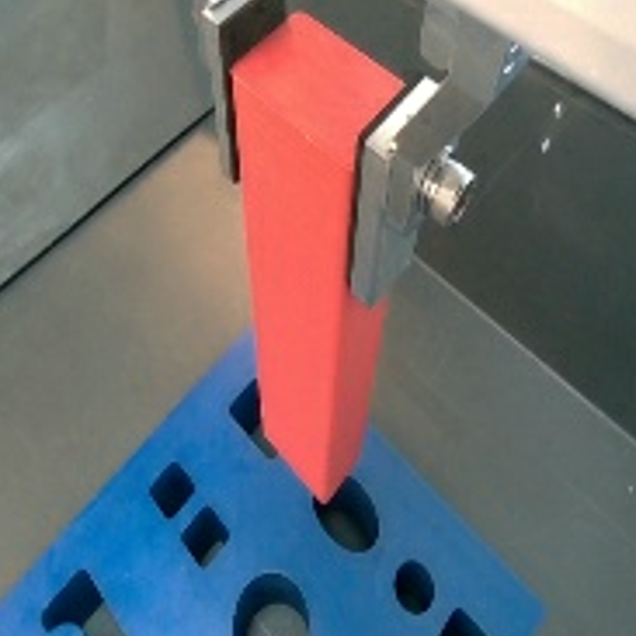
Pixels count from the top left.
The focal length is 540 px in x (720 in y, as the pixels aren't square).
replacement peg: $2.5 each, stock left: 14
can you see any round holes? yes, there are some round holes in view.
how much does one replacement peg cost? one replacement peg costs $2.5.
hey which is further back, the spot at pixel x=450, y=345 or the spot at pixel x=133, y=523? My answer is the spot at pixel x=450, y=345.
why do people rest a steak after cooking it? resting helps the meat hold on to its juices when you cut it.
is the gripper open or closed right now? closed on an object
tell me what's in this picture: a metal gripper is holding a long red block above a blue board with holes of different shapes.
